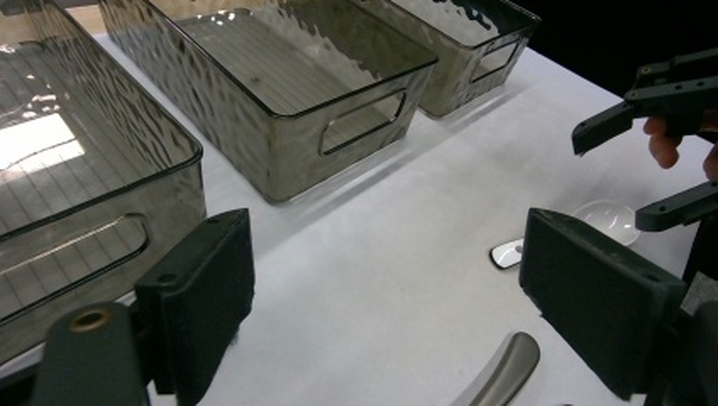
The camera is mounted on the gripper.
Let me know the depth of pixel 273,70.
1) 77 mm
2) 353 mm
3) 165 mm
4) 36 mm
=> 2) 353 mm
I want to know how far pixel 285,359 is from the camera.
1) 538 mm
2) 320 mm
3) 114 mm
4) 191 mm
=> 4) 191 mm
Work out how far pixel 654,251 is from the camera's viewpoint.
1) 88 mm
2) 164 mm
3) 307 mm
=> 3) 307 mm
